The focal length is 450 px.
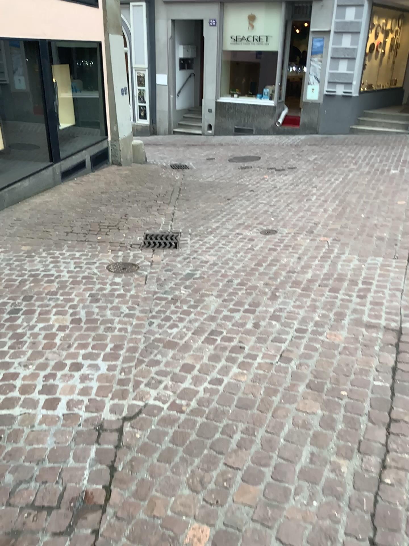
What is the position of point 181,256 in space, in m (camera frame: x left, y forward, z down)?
(0.22, 4.33, -0.11)

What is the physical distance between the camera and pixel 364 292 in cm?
340

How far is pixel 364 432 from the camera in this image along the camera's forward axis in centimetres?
206

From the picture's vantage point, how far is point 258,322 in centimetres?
307

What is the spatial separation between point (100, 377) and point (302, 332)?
1283 millimetres

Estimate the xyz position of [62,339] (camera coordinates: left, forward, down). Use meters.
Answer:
(0.90, 2.89, 0.46)

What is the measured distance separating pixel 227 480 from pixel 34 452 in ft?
2.86

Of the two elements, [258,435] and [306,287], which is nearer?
[258,435]

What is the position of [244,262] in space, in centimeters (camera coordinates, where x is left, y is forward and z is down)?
(-37, 412, -4)

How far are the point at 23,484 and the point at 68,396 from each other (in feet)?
1.83

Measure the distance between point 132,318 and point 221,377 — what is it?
0.93 metres

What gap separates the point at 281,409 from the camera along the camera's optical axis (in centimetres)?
223

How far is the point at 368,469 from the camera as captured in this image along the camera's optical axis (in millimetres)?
1869

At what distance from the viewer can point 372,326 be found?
115 inches

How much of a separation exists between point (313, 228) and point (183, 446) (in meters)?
3.38

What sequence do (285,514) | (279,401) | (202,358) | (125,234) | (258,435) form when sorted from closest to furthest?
(285,514) < (258,435) < (279,401) < (202,358) < (125,234)

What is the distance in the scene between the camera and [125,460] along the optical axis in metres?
1.99

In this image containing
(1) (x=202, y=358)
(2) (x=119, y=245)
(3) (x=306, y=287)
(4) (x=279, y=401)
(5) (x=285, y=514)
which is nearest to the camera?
(5) (x=285, y=514)

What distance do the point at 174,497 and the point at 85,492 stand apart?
37 cm

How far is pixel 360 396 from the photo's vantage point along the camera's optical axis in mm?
2289

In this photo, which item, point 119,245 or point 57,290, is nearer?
point 57,290

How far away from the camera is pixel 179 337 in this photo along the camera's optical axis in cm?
293

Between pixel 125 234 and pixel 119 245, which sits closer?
pixel 119 245
